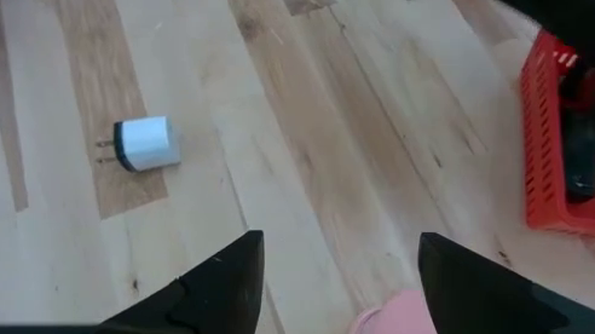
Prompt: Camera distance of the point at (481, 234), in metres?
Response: ~0.250 meters

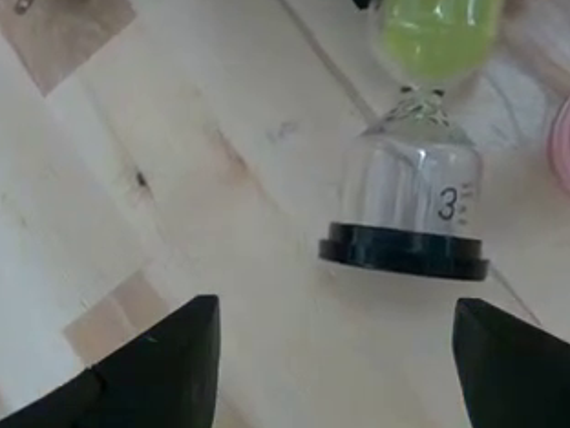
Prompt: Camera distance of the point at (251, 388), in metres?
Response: ~0.196 meters

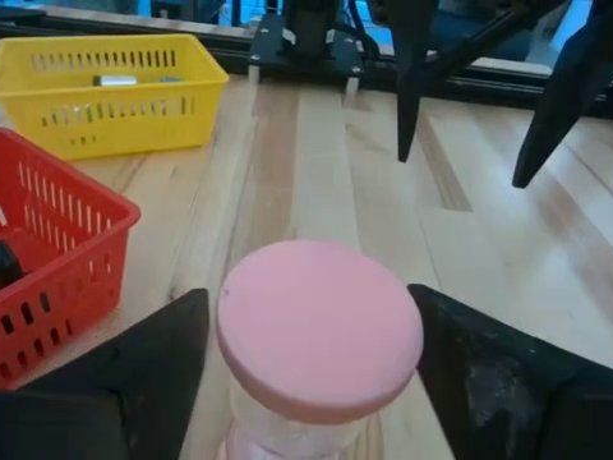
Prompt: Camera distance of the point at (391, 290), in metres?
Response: ~0.093 meters

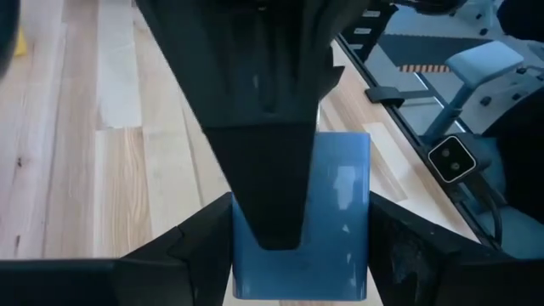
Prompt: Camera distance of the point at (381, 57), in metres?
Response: ~1.976 meters

